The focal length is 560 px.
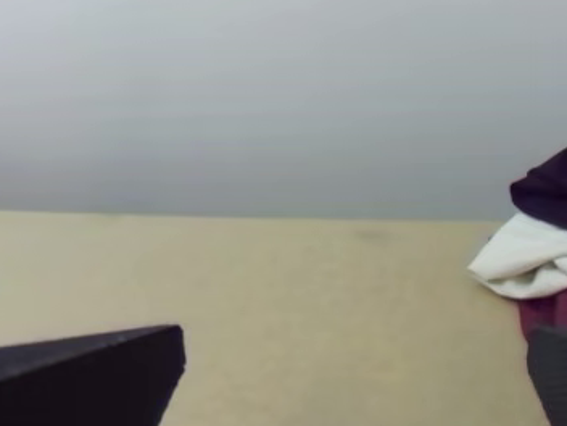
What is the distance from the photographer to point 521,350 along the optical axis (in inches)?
12.71

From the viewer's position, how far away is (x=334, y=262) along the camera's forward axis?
476 mm

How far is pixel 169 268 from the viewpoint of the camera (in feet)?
1.596

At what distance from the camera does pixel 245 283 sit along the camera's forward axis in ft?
1.485

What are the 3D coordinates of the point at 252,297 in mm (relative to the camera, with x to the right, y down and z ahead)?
(-25, 65, 426)

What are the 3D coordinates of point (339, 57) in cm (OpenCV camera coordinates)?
(6.4, -18.5, 63.9)

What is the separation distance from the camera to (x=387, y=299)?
40.6 centimetres

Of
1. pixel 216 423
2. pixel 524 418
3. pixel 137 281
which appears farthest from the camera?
pixel 137 281

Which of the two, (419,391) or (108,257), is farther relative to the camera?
(108,257)

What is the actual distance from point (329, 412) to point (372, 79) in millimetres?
445

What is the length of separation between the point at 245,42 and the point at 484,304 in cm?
43.9

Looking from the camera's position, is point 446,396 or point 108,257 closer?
point 446,396

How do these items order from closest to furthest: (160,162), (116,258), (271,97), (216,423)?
1. (216,423)
2. (116,258)
3. (271,97)
4. (160,162)

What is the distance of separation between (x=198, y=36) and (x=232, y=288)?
1.218 ft

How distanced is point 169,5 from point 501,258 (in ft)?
1.698

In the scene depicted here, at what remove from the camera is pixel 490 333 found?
34.7 cm

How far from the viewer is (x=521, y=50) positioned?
0.580 m

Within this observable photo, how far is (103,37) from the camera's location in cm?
70.7

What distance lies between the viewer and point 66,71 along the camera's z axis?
739mm

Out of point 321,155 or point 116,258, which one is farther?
point 321,155

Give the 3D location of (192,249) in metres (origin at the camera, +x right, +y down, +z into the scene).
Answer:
(-0.087, 0.035, 0.526)

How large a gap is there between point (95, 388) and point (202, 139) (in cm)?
65.9

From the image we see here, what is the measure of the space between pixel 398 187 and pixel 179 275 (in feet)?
1.040
